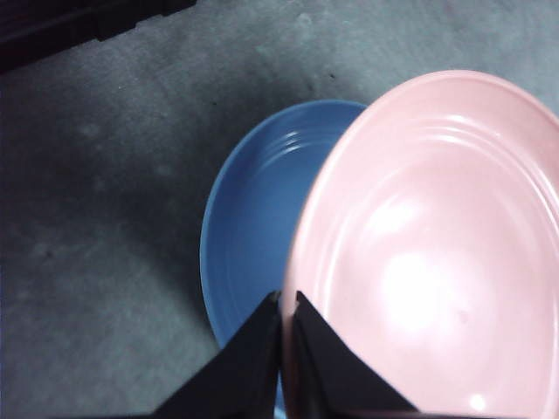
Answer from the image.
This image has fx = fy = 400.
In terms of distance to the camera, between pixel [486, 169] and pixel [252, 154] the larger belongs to pixel [252, 154].
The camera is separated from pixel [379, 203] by 148 mm.
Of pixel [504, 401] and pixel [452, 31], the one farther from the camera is pixel [452, 31].
